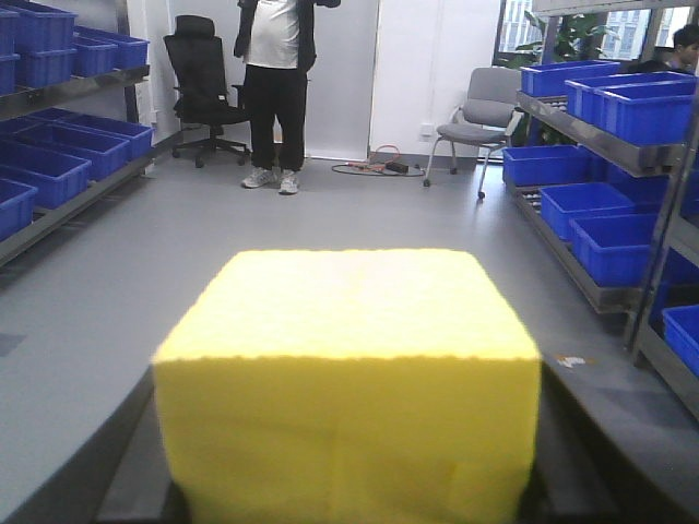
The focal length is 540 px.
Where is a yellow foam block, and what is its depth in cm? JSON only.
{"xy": [351, 350], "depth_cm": 7.2}
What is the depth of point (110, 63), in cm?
292.7
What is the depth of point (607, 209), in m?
2.357
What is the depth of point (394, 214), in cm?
326.6
